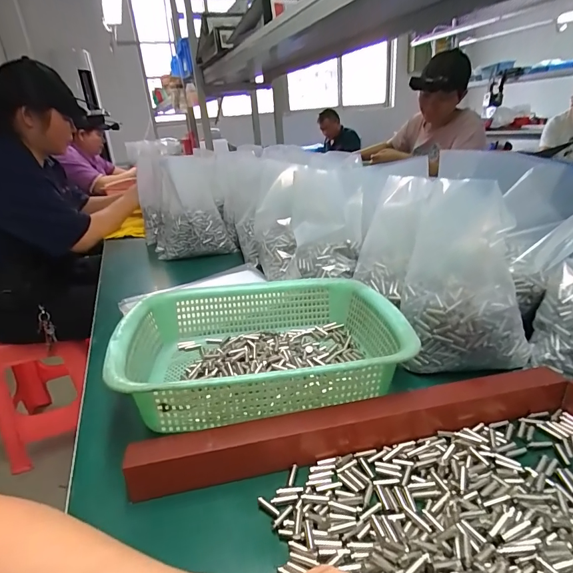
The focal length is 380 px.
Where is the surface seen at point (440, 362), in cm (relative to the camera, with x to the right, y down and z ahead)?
(17.0, 8.4, 41.4)

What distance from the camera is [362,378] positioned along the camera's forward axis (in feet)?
1.156

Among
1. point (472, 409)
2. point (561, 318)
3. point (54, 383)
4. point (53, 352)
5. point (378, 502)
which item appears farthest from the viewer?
point (54, 383)

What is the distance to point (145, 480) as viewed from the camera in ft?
0.966

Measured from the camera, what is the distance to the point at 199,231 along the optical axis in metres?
0.846

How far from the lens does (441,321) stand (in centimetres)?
39.5

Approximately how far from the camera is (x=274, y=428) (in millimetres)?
317

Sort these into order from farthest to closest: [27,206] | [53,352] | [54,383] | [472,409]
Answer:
1. [54,383]
2. [53,352]
3. [27,206]
4. [472,409]

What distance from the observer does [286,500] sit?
11.52 inches

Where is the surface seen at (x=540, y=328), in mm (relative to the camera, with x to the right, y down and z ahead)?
(297, 49, 441)

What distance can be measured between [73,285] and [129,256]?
33.8cm

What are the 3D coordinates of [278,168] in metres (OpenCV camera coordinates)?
(-0.017, -0.241, 0.766)

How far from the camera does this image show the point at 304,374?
321 mm

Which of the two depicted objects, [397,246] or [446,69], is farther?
[446,69]

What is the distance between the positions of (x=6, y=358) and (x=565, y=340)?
142.2 cm

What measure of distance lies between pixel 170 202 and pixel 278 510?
0.956 meters

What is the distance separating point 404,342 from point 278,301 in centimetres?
20.0

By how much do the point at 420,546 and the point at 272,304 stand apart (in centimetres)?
33.1

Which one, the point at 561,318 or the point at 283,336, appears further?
the point at 283,336

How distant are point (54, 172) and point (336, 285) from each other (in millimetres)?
1134

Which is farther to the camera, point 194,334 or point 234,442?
point 194,334

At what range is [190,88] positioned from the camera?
1.503 m

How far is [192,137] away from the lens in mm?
2104
